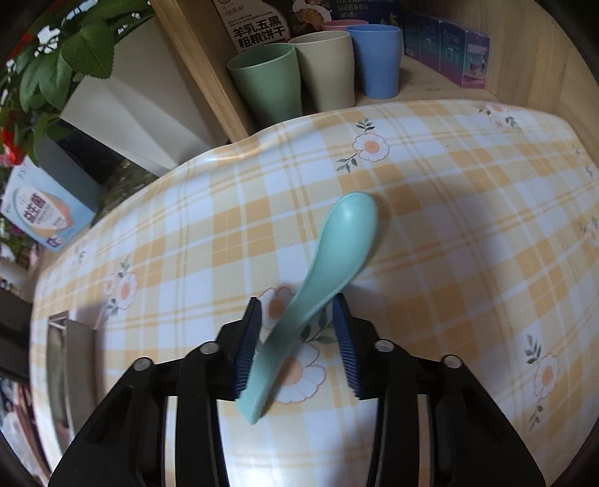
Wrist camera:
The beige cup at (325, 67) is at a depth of 0.19m.
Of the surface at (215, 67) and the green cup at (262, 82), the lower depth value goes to the surface at (215, 67).
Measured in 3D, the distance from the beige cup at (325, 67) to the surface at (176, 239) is 0.23m.
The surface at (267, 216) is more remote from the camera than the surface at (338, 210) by 0.03m.
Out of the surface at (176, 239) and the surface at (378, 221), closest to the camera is the surface at (378, 221).
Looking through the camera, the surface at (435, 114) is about 0.18m away.
